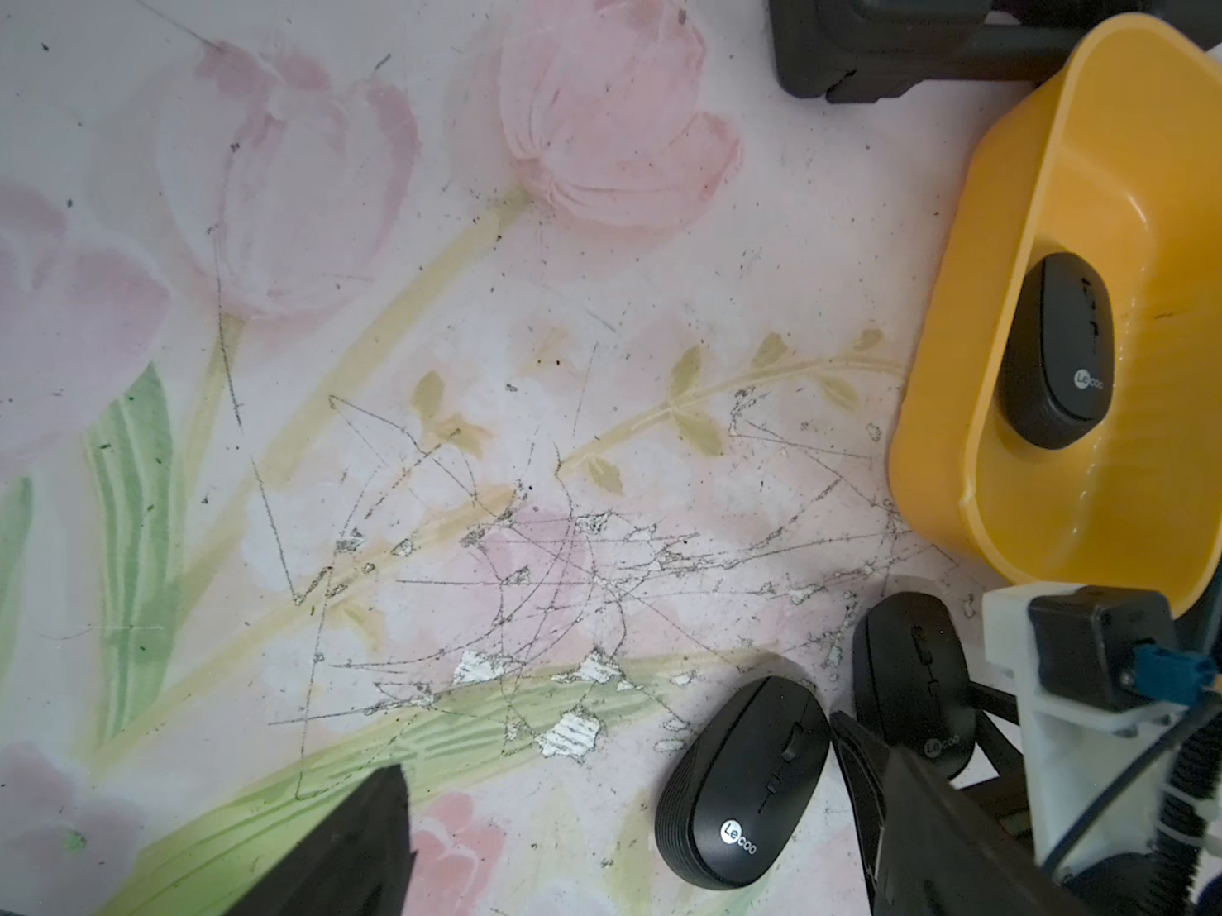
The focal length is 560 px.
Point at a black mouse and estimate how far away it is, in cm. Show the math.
Pixel: (737, 794)
Opposite edges: (686, 751), (801, 815)
Apparent span = sqrt((801 - 686)^2 + (815 - 751)^2) = 132 px
Real span: about 5.9 cm
Depth = focal length * real span / apparent span = 560 * 5.9 / 132 = 25.0 cm
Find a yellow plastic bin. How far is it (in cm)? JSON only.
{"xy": [1138, 167], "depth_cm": 30.8}
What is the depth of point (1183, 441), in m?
0.297
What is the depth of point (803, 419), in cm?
28.0
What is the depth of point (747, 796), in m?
0.245
